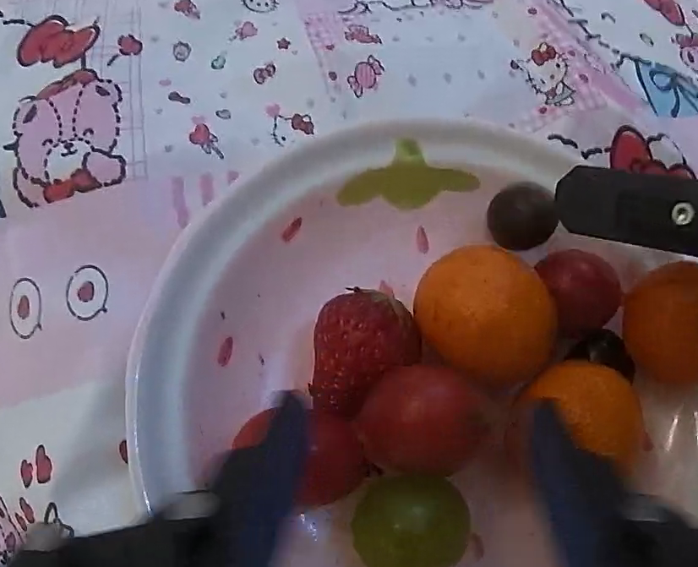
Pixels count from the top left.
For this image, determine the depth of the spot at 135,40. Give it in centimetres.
About 18.8 cm.

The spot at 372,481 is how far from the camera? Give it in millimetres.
About 138 mm.

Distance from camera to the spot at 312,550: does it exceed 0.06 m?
Yes.

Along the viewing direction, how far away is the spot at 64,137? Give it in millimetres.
About 156 mm.

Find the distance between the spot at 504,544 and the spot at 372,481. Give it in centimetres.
About 5.0 cm.

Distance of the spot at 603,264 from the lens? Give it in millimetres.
About 159 mm.

